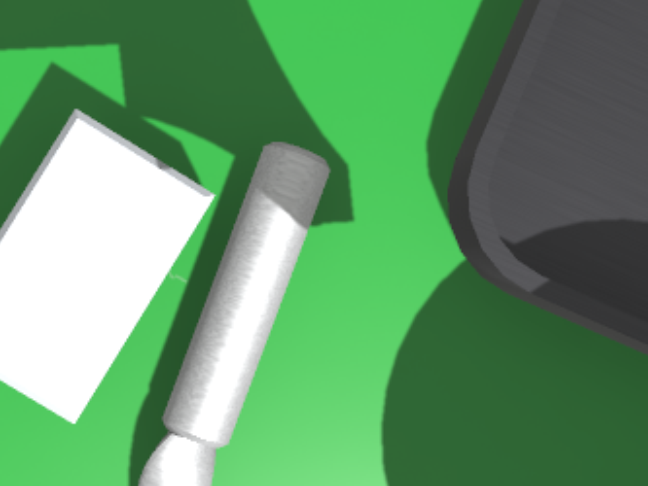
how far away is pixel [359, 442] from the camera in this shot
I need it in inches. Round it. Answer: 7
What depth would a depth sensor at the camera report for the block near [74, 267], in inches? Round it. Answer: 7
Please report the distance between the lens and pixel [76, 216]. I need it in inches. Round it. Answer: 7
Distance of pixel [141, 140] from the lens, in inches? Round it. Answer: 7
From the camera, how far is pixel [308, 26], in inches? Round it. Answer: 8
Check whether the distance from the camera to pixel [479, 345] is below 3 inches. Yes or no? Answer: no
